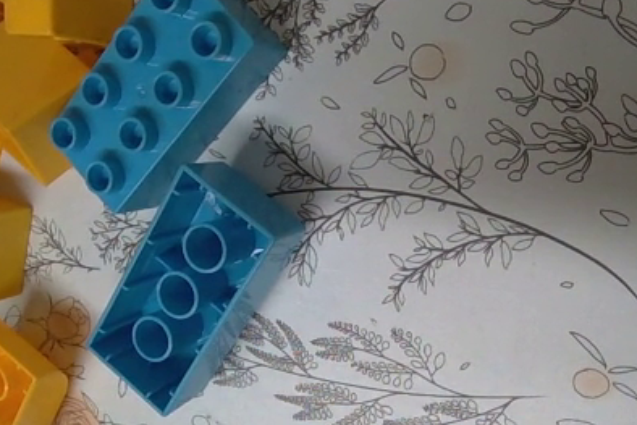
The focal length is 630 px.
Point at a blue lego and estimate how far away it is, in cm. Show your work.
Pixel: (189, 54)
Opposite edges: (110, 46), (216, 136)
Apparent size = sqrt((216 - 110)**2 + (136 - 46)**2) = 139 px
True size ~ 3.5 cm
Depth = focal length * true size / apparent size = 630 * 3.5 / 139 = 15.9 cm
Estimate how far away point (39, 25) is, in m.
0.157
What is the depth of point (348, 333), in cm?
17.7
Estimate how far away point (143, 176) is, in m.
0.168
